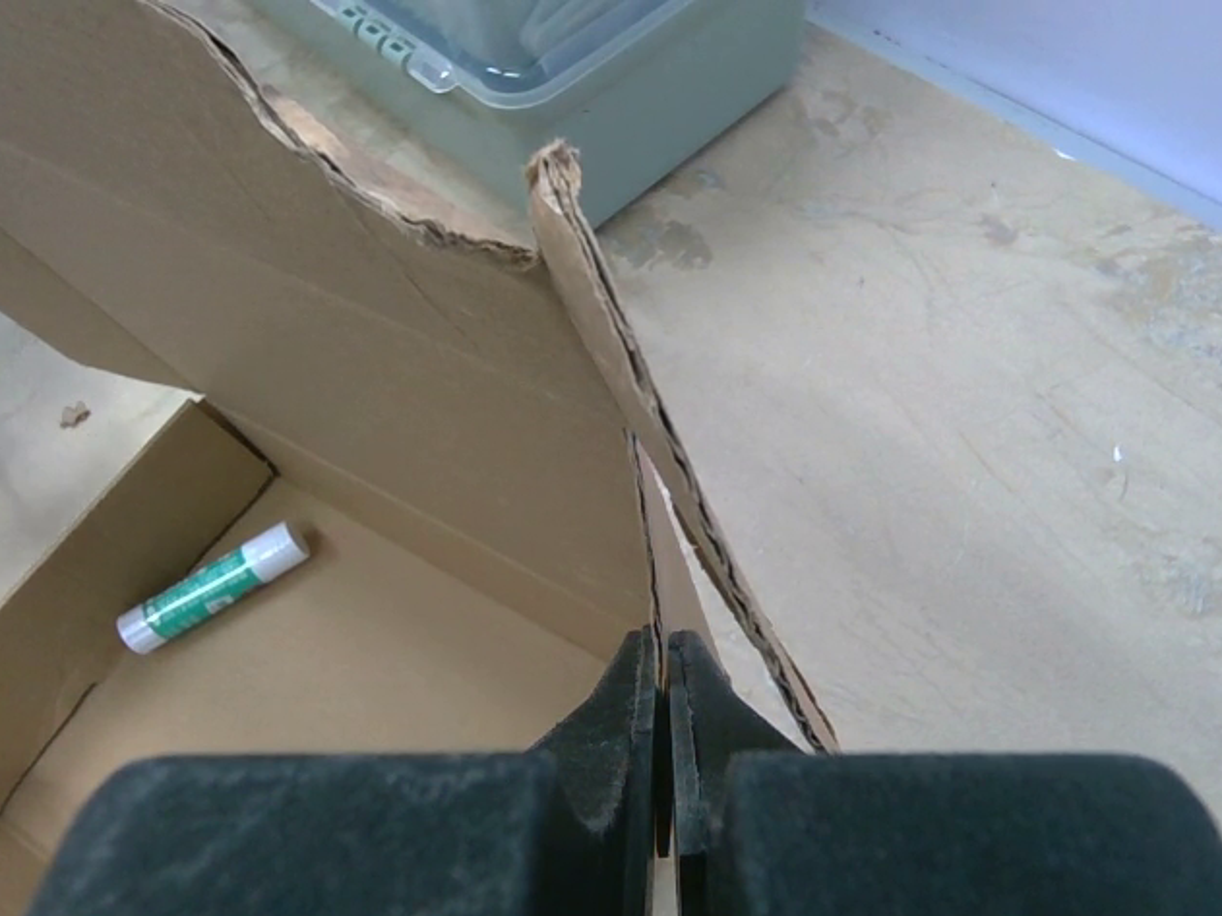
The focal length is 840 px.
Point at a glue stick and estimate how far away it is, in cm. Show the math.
Position in the image: (155, 620)
Opposite edges: (125, 639), (297, 539)
Size in the image = √((297 − 125)² + (639 − 539)²) = 199 px
Real size ≈ 8.1 cm
Depth = focal length × real size ÷ size in the image = 840 × 8.1 ÷ 199 = 34.2 cm
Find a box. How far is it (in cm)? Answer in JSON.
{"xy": [428, 417], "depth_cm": 18.9}
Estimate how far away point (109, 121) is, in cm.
13.9
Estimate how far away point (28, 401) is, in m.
0.447
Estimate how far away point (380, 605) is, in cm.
36.9
